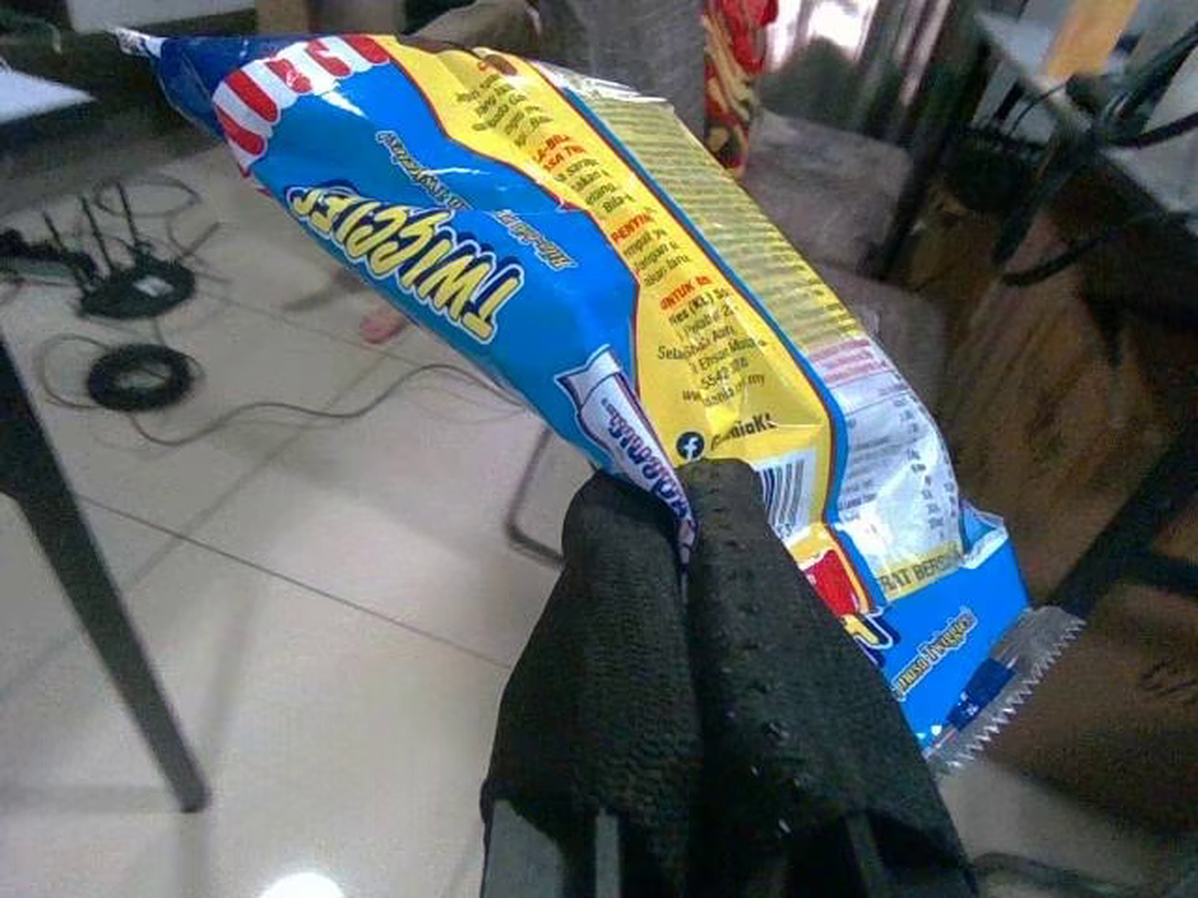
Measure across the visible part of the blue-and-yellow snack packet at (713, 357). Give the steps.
Physical size ≈ 14.9 cm
Edge pixels: (328, 35), (1047, 637)
Size in the image = √((1047 − 328)² + (637 − 35)²) = 938 px
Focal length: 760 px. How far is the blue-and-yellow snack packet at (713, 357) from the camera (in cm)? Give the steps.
Depth = focal length × physical size / size in the image = 760 × 14.9 / 938 = 12.1 cm
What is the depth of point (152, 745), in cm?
69.1
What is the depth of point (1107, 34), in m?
0.971
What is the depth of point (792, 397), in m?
0.118
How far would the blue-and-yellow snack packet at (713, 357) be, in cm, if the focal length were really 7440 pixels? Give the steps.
Depth = focal length × physical size / size in the image = 7440 × 14.9 / 938 = 118.2 cm
